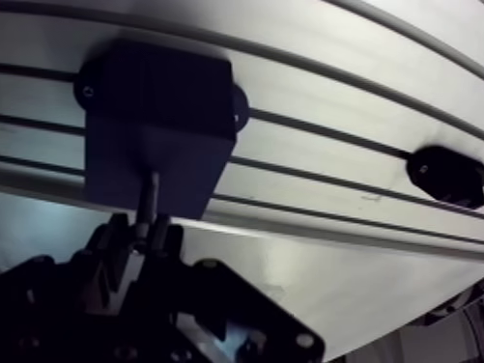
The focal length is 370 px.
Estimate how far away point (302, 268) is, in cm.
42.0
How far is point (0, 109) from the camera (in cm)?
24.8
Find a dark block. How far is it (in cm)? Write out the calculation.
Position in the image: (154, 90)
Edge pixels: (86, 118), (235, 140)
Size in the image = sqrt((235 - 86)**2 + (140 - 118)**2) = 151 px
True size ~ 7.3 cm
Distance = focal length * true size / size in the image = 370 * 7.3 / 151 = 17.9 cm
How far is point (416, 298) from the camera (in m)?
0.516
